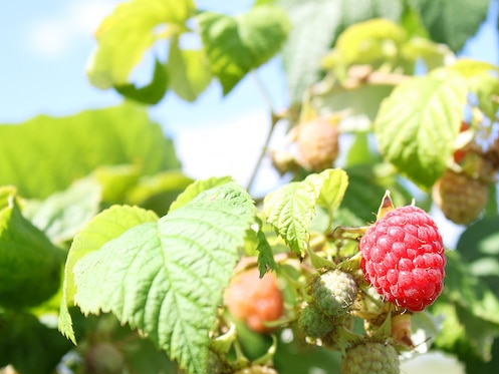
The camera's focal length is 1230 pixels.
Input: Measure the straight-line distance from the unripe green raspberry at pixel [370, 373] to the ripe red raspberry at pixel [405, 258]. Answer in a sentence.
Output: The ripe red raspberry at pixel [405, 258] lies at a distance from the unripe green raspberry at pixel [370, 373] of about 0.027 meters.
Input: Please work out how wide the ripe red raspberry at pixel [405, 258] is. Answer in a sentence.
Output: For the ripe red raspberry at pixel [405, 258], the width is 0.018 meters.
